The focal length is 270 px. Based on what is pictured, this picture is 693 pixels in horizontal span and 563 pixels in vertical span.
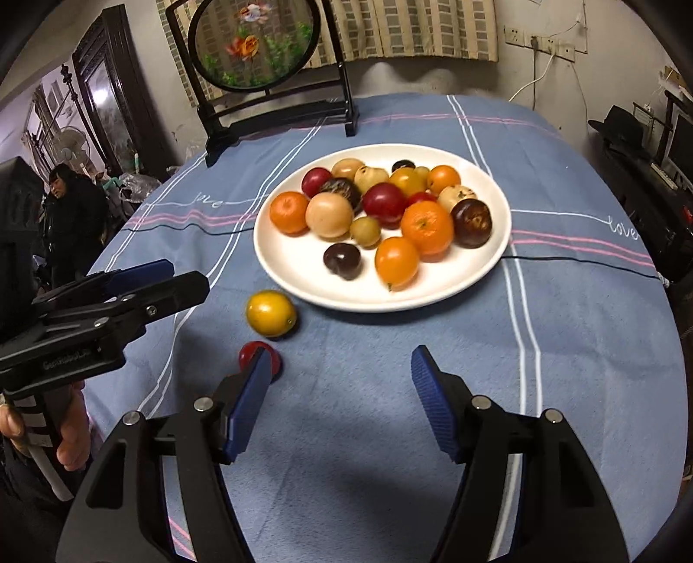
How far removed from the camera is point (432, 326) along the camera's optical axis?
18.8 cm

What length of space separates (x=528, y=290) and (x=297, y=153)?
423mm

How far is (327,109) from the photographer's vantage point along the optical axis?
47.3 cm

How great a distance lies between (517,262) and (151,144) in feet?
6.08

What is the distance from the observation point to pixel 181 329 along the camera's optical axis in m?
0.23

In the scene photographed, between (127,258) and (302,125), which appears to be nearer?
(127,258)

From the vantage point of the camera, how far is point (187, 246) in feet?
1.00

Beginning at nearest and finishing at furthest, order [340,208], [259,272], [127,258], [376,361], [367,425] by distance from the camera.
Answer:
[367,425] → [376,361] → [340,208] → [259,272] → [127,258]

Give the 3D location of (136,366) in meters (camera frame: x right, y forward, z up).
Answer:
(-0.225, 0.215, -0.091)

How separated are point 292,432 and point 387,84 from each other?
121.3 centimetres

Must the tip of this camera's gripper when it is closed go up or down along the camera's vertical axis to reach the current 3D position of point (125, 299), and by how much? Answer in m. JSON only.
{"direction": "up", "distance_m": 0.029}

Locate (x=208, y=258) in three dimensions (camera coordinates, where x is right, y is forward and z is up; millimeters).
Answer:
(-168, 301, 31)

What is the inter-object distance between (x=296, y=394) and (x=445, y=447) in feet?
0.43

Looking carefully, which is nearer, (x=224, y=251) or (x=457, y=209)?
(x=457, y=209)

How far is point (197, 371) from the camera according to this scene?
20.2cm

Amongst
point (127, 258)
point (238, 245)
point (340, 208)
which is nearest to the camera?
point (340, 208)

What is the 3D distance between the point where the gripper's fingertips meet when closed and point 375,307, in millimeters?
53

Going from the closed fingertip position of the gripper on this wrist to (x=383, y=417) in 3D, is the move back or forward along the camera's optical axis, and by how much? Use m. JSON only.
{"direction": "forward", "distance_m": 0.028}

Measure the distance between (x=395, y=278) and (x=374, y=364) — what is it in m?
0.07

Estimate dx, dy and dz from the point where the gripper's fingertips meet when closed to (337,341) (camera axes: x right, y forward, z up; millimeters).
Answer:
(-5, 68, -7)

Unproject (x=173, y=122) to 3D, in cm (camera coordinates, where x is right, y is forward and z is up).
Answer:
(-104.6, 117.6, 99.2)

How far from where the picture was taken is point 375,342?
0.622 feet

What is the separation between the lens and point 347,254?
21.7 centimetres

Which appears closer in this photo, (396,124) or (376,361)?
(376,361)

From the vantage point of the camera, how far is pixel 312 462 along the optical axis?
0.14 meters

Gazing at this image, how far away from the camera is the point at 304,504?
0.13 m

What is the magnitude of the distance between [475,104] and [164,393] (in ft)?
2.38
